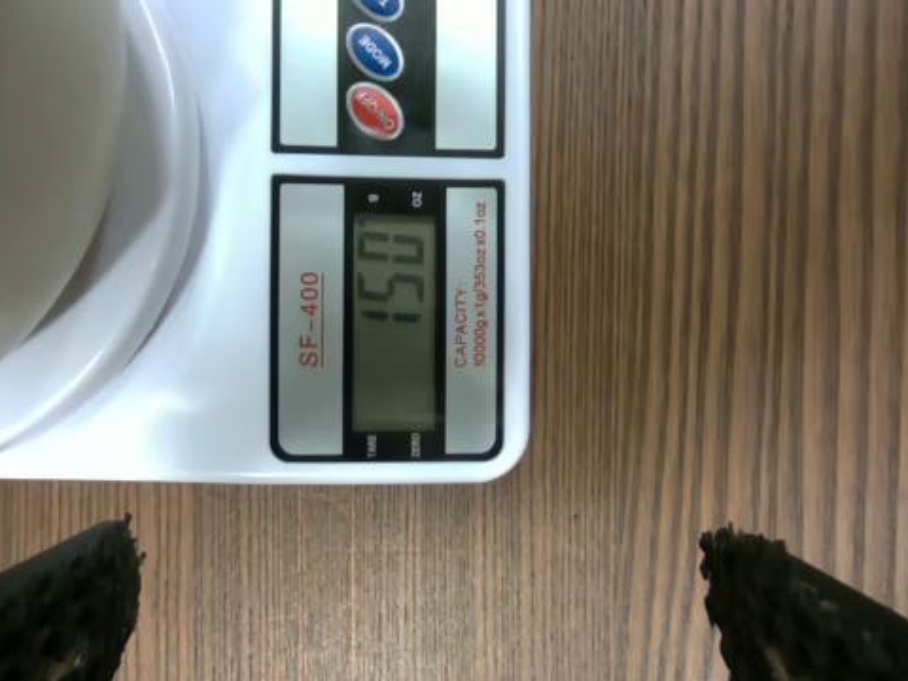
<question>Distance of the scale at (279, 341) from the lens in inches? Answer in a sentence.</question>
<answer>In camera coordinates, the scale has a depth of 5.7 inches.</answer>
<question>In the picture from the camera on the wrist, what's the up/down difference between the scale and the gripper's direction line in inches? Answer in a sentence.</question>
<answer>In the wrist camera image, the vertical offset of the scale from the gripper's pointing line is 0.3 inches up.</answer>
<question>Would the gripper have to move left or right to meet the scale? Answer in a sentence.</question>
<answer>In the photo, the scale is found to the left of the gripper.</answer>
